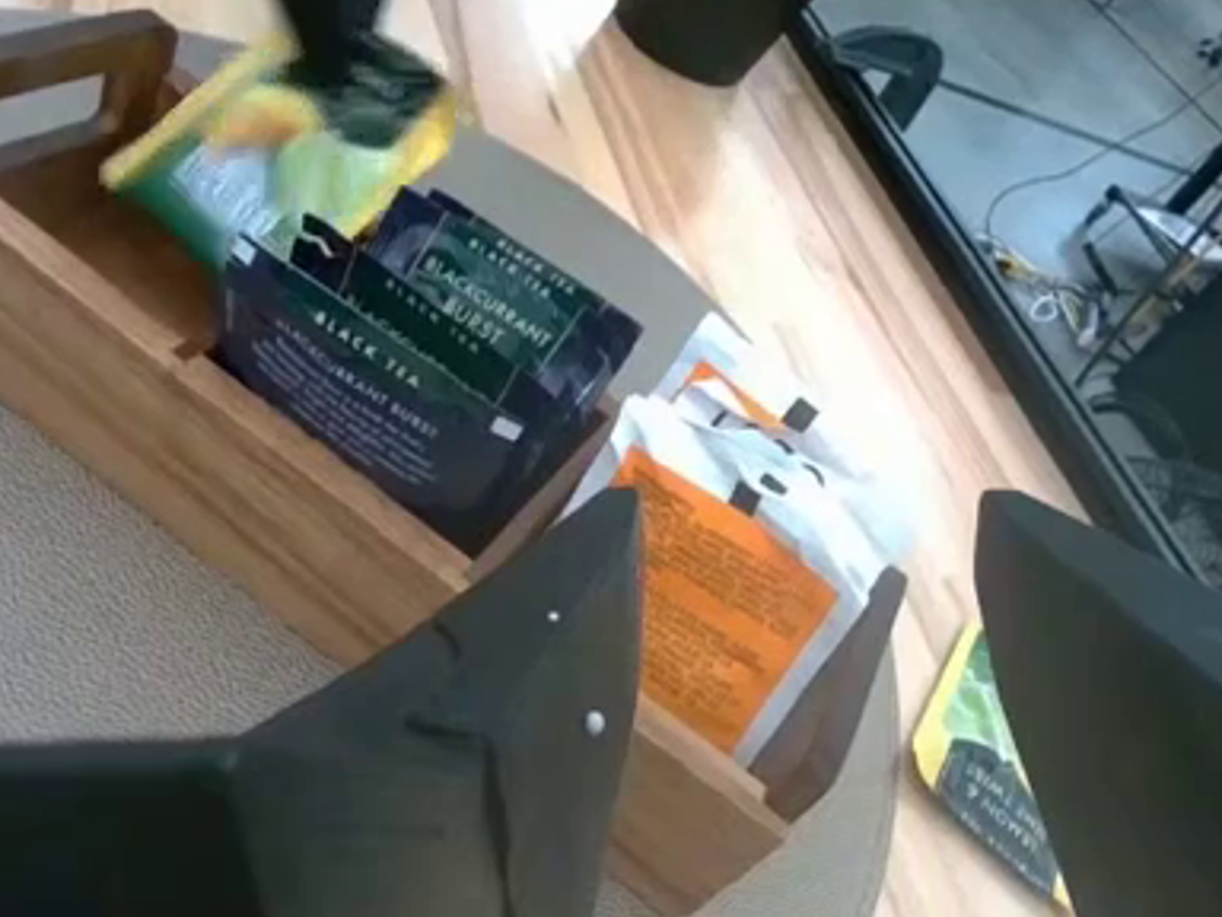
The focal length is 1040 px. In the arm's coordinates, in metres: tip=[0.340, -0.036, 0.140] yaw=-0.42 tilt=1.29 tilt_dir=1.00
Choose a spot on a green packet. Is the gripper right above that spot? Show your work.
Green packet: at (278, 148)
Where the gripper would land: below the picture
Offset right in the picture ~ -0.091 m
Offset up in the picture ~ 0.155 m
Picture right, in the arm's axes = (cos(yaw), sin(yaw)) = (cos(-0.42), sin(-0.42)) = (0.913, -0.408)
Picture up, in the arm's axes = (-sin(yaw), cos(yaw)) = (0.408, 0.913)
Move = offset right * picture right + offset up * picture up = -0.091 * (0.913, -0.408) + 0.155 * (0.408, 0.913) = (-0.020, 0.179) m
Goal = tip + move = (0.340, -0.036) + (-0.020, 0.179) = (0.320, 0.143) m
Distance to move = sqrt((-0.020)**2 + 0.179**2) = 0.180 m
Lined up (within 0.02 m)? 0.180 >= 0.02, so no
